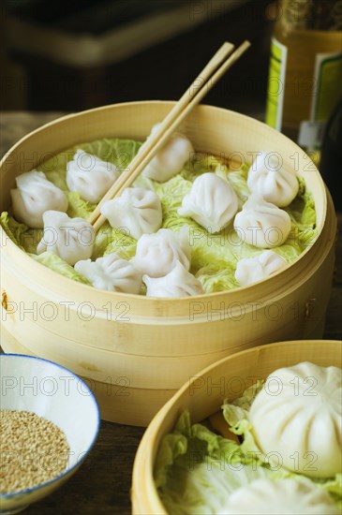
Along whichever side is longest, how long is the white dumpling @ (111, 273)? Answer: 4.6 centimeters
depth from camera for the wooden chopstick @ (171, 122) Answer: 89.0 centimeters
